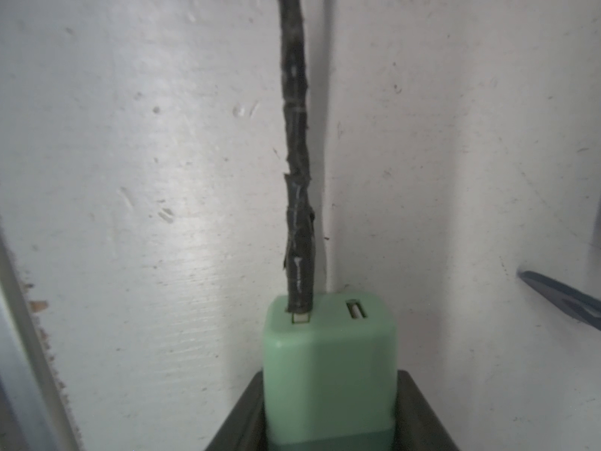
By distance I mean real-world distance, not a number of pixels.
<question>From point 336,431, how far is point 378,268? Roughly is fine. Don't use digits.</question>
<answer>fifty millimetres</answer>
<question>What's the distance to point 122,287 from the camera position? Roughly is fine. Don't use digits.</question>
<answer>eighty-one millimetres</answer>
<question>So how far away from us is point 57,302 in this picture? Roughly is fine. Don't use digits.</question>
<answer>eighty millimetres</answer>
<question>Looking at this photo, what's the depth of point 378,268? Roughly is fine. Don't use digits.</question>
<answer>ninety-three millimetres</answer>
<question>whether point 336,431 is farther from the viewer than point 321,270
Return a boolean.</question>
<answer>false</answer>
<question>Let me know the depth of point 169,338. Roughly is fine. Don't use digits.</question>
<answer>eighty-seven millimetres</answer>
